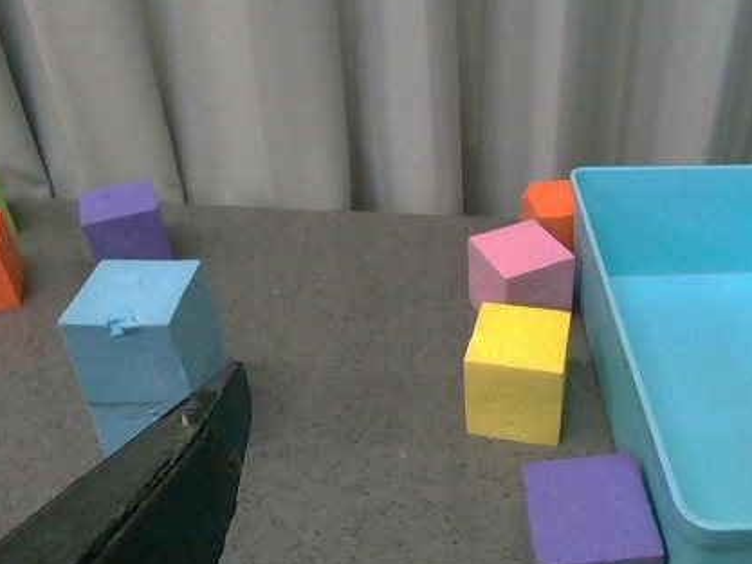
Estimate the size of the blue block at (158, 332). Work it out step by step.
Real span ≈ 9.0 cm
Endpoints: (60, 332), (219, 332)
Span in pixels = 219 - 60 = 159 px
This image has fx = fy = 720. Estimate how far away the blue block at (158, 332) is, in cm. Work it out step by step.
Depth = focal length * real span / span in pixels = 720 * 9.0 / 159 = 40.8 cm
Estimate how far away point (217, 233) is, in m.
0.67
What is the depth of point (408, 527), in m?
0.40
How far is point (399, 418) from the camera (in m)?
0.47
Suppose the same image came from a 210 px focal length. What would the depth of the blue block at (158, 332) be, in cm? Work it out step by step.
Depth = focal length * real span / span in pixels = 210 * 9.0 / 159 = 11.9 cm
